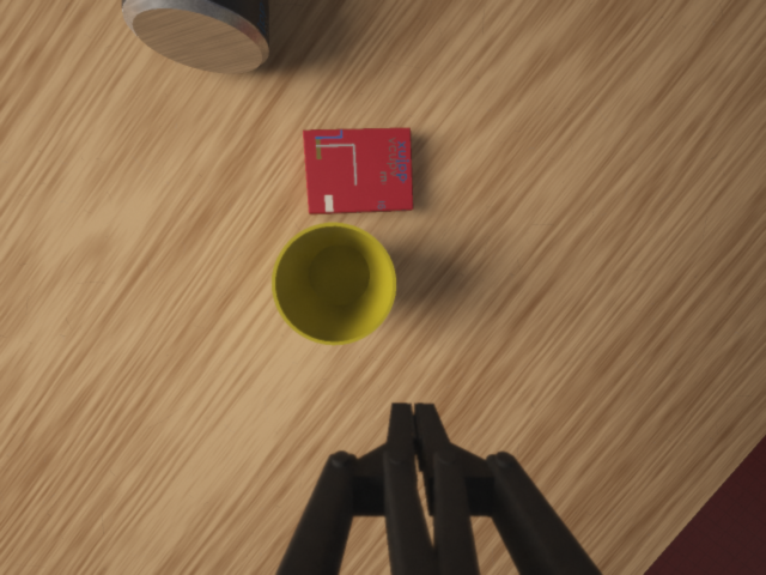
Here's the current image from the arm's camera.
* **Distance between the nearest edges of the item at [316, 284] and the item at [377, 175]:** 0.02 m
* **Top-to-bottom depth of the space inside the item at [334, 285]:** 0.06 m
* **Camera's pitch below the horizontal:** 81 degrees
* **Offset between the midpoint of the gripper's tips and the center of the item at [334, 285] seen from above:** 0.05 m
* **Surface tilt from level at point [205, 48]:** 90 degrees
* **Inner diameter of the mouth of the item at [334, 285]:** 0.07 m
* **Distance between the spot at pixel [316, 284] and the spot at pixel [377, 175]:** 0.09 m
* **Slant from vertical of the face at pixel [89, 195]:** 90 degrees
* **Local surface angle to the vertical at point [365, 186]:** 90 degrees
